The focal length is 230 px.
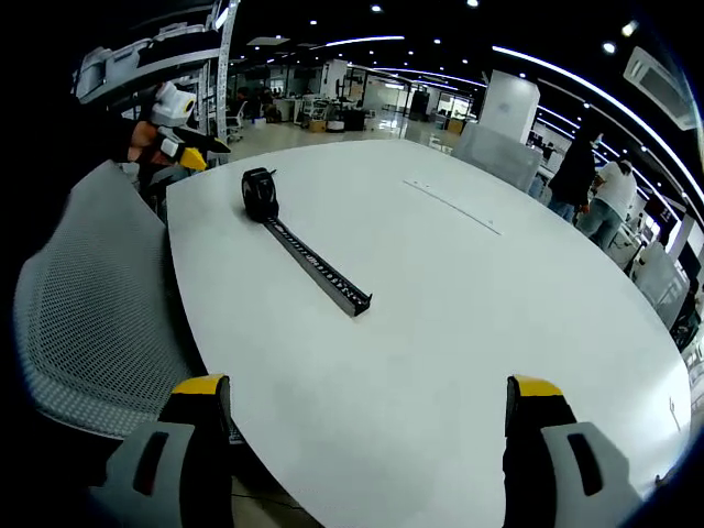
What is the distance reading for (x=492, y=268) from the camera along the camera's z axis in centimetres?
38.9

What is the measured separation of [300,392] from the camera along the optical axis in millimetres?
199

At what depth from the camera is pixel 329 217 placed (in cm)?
43.4

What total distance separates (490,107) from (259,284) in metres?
5.630

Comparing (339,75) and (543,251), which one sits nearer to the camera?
(543,251)

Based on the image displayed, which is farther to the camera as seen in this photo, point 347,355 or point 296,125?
point 296,125

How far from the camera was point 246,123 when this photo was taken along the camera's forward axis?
4.236 meters

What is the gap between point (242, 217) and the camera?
40.1 cm

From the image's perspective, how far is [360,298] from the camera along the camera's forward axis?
27.4cm

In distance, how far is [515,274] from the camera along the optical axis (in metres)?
0.389

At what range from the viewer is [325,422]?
18.0 centimetres

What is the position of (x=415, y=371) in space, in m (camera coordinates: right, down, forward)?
(0.059, 0.110, 0.232)

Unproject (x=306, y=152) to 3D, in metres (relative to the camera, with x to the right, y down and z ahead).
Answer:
(-0.198, -0.431, 0.759)

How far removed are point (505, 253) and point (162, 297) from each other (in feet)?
2.104

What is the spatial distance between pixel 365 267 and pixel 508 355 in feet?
0.798

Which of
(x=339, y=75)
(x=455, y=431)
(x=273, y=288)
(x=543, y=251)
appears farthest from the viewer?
(x=339, y=75)

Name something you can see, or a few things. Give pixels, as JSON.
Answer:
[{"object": "grey mesh chair", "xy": [94, 330]}]

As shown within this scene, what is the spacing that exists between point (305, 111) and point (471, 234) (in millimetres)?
5134
